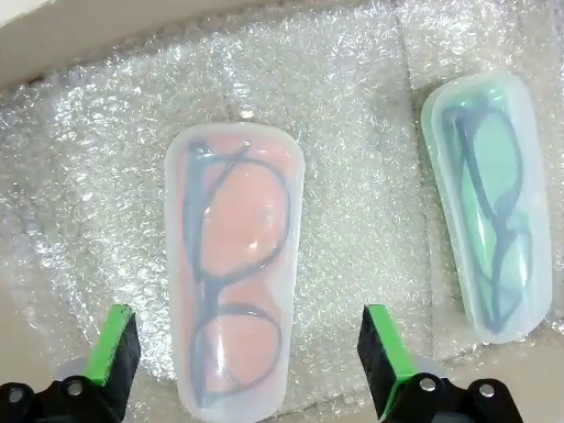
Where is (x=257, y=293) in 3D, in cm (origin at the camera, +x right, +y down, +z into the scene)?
(-1.3, 4.3, 20.7)

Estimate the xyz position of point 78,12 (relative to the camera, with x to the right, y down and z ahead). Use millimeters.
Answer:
(-63, -62, 102)

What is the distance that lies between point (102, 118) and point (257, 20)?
85mm

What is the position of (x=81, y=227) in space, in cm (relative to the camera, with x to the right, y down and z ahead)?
(-10.2, 0.8, 18.7)

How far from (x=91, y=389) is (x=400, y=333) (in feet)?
0.632

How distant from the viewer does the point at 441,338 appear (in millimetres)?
240

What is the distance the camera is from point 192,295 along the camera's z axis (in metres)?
0.200

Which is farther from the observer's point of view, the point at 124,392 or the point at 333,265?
the point at 333,265

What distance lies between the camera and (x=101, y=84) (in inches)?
6.32

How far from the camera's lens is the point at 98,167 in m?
0.179

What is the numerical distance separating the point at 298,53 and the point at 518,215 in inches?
5.74

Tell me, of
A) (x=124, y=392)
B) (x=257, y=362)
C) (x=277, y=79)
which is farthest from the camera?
(x=257, y=362)

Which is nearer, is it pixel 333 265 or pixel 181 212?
pixel 181 212

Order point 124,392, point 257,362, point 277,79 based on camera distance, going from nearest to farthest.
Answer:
point 124,392, point 277,79, point 257,362

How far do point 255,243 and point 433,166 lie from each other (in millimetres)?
99

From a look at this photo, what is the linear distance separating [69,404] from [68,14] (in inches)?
4.44

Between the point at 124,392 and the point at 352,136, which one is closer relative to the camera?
the point at 124,392

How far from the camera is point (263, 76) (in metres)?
0.178

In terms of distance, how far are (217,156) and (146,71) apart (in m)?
0.052

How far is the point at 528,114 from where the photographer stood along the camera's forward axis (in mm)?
184

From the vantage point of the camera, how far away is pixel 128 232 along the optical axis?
19.2 cm

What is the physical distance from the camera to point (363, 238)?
0.697 ft

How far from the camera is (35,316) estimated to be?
168 mm
